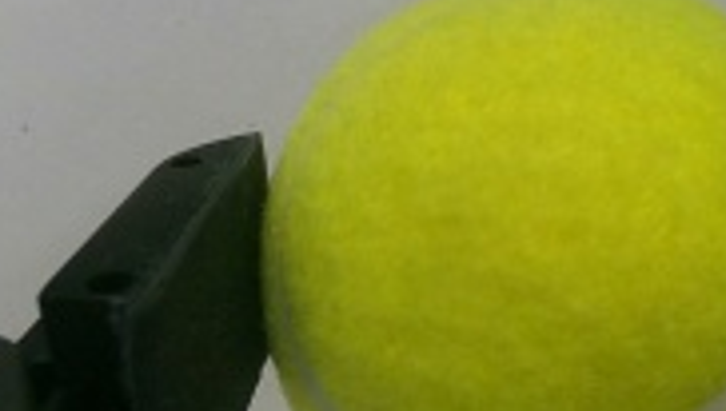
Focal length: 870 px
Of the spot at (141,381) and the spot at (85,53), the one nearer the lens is the spot at (141,381).
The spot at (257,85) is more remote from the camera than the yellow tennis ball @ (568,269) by 12 cm.
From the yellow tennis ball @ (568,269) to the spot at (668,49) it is 2 cm.
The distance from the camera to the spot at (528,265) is 6 cm.
